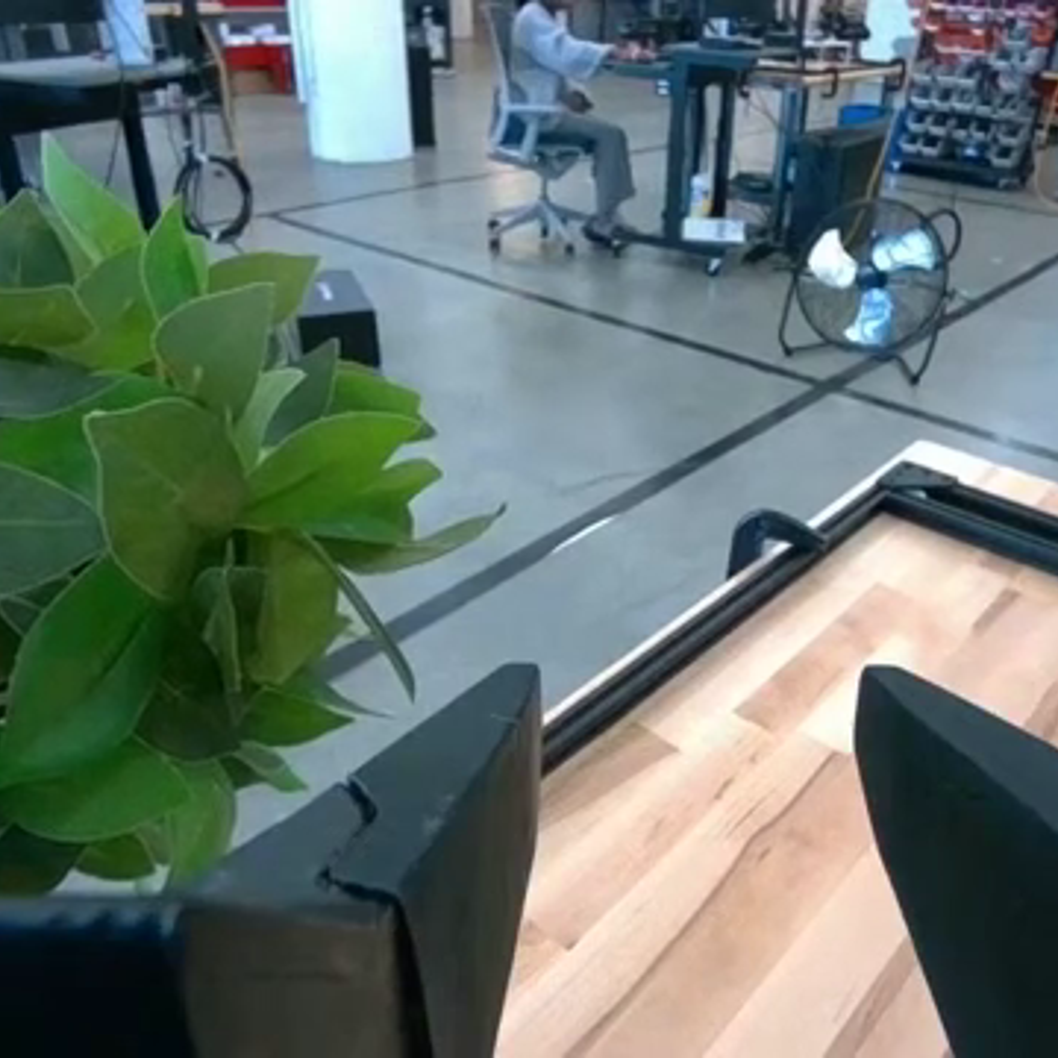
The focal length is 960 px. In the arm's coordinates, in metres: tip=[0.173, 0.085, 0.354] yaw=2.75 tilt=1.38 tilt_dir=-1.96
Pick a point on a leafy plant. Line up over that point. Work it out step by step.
Leafy plant: at (36, 512)
Spot straight below the gripper: below the image
Offset right in the image ≈ -0.096 m
Offset up in the image ≈ 0.036 m
Image right, in the arm's axes = (cos(yaw), sin(yaw)) = (cos(2.75), sin(2.75)) = (-0.924, 0.382)
Image up, in the arm's axes = (-sin(yaw), cos(yaw)) = (-0.382, -0.924)
Move = offset right · image right + offset up · image up = -0.096 · (-0.924, 0.382) + 0.036 · (-0.382, -0.924) = (0.075, -0.070) m
Target = tip + move = (0.173, 0.085) + (0.075, -0.070) = (0.248, 0.015) m
Distance to move = √(0.075² + (-0.070)²) = 0.103 m
Lined up to begin with (within 0.02 m)? 0.103 ≥ 0.02, so no
